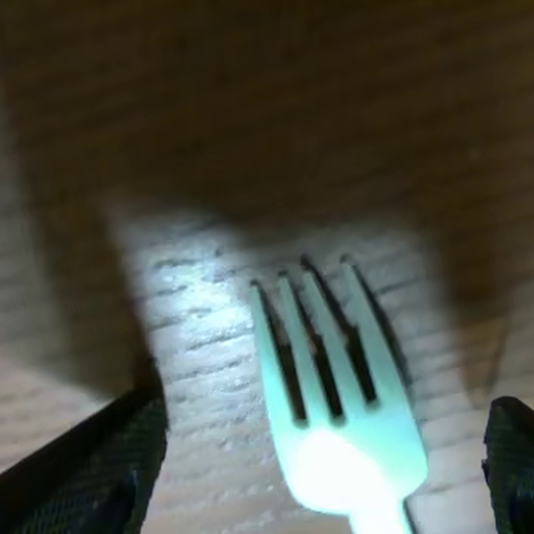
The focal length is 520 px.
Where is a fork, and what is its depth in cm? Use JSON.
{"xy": [349, 454], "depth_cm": 9.2}
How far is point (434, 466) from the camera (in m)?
0.111
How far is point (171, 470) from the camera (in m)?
0.105
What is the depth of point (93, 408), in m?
0.095
